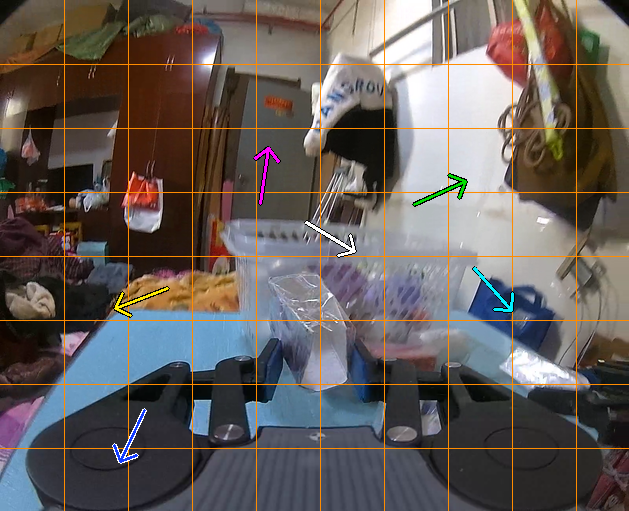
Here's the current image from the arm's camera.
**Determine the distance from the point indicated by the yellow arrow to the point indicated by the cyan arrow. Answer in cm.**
134.4 centimetres

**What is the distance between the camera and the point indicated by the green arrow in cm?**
94.0 centimetres

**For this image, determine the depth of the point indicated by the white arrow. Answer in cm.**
24.2 centimetres

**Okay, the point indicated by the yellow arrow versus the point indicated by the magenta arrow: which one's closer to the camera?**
the point indicated by the yellow arrow

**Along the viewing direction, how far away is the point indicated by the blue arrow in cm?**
4.2 centimetres

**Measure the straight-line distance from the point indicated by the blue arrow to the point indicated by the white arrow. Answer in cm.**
22.2 centimetres

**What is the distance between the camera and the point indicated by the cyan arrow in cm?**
66.0 centimetres

